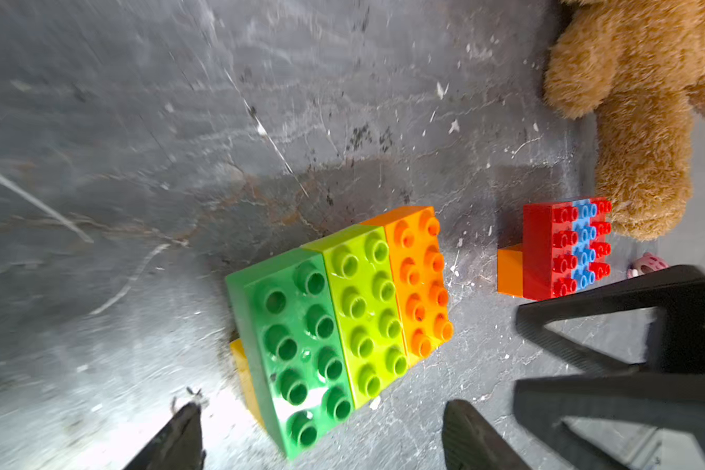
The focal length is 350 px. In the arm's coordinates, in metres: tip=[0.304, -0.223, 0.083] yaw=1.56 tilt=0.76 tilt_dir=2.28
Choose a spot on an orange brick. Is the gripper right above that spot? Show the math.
Orange brick: pixel (510, 255)
Spot straight below the gripper: (275, 387)
Error right in the image ≈ 0.206 m
Error up in the image ≈ 0.032 m
Image right, in the arm's axes = (cos(yaw), sin(yaw)) = (cos(1.56), sin(1.56)) = (0.011, 1.000)
Image up, in the arm's axes = (-sin(yaw), cos(yaw)) = (-1.000, 0.011)
Move = error right × image right + error up × image up = 0.206 × (0.011, 1.000) + 0.032 × (-1.000, 0.011) = (-0.030, 0.206) m
Target = tip + move = (0.304, -0.223) + (-0.030, 0.206) = (0.274, -0.017) m
Distance to move = √((-0.030)² + 0.206²) = 0.208 m
Lined up (within 0.02 m)? 0.208 ≥ 0.02, so no
